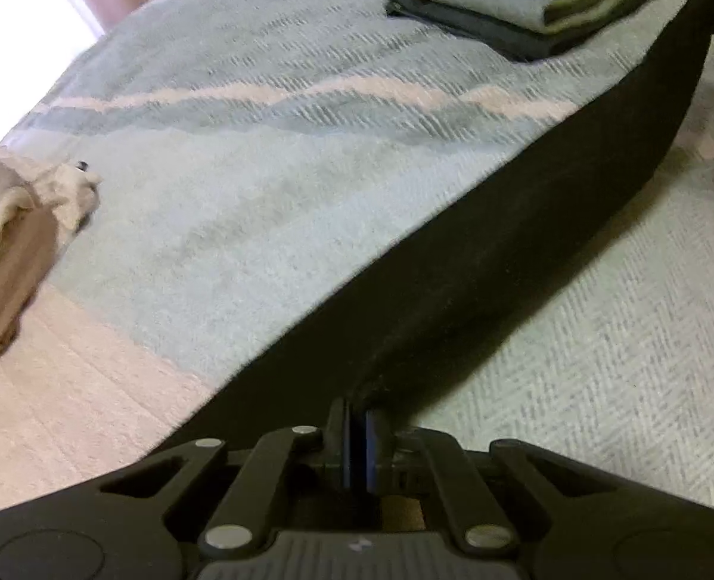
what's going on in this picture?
a black gripper is at a long piece of black fabric lying across a pale patterned blanket, with some other folded or bunched cloth nearby.
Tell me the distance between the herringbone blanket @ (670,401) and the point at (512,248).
4 inches
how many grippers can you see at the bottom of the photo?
just one
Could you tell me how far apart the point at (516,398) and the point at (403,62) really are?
12 inches
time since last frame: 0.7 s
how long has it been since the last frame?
it's been 0.7 seconds since the last frame.
